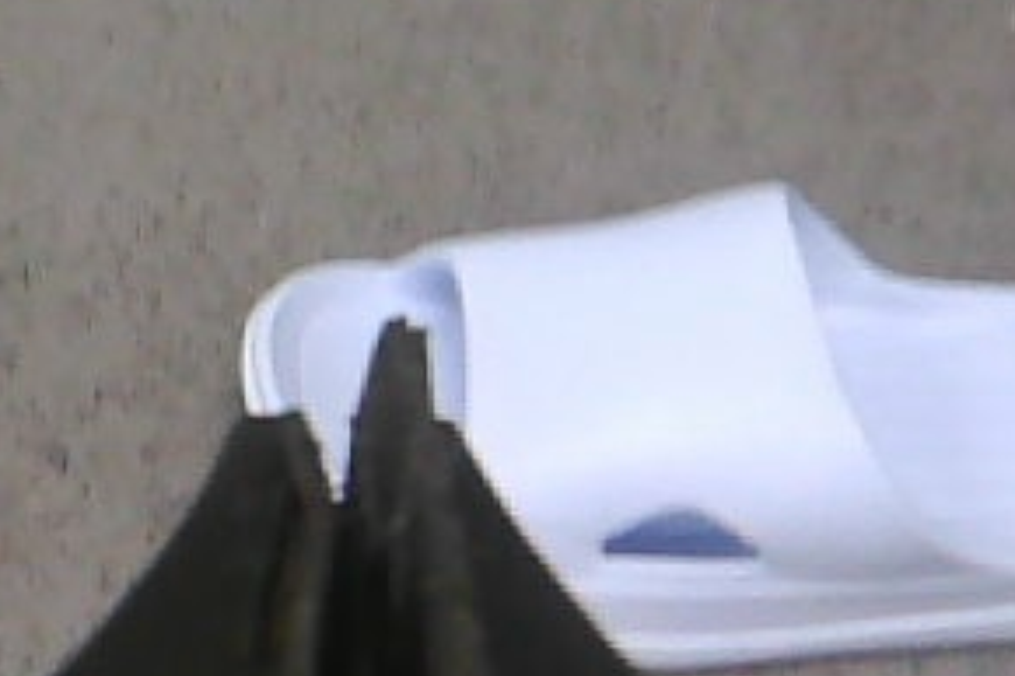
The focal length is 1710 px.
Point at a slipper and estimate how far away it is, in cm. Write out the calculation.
Position in the image: (768, 446)
Edge pixels: (776, 188), (813, 653)
Apparent span = √((813 − 776)² + (653 − 188)²) = 466 px
True span ≈ 9.7 cm
Depth = focal length × true span ÷ apparent span = 1710 × 9.7 ÷ 466 = 35.6 cm
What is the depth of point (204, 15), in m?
0.529
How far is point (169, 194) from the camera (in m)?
0.461
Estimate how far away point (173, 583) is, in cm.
9.6
